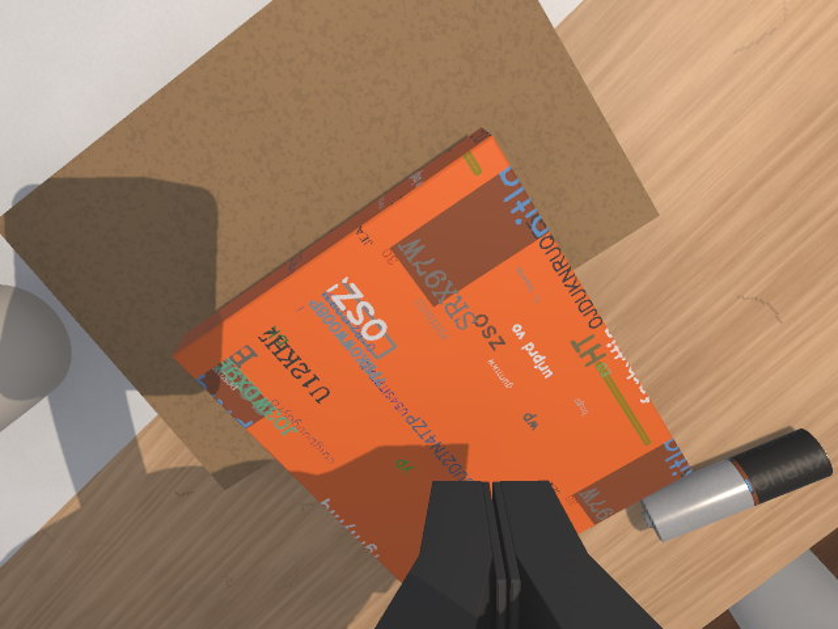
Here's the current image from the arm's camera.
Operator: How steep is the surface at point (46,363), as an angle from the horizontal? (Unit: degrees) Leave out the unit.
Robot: 88
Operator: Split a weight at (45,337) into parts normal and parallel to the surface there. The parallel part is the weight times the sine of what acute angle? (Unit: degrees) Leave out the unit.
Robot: 88
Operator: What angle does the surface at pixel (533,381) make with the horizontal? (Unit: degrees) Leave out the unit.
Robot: 10
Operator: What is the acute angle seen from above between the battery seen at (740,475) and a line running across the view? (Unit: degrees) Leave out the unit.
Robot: 27
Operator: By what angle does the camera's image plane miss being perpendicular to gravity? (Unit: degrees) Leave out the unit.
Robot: 17
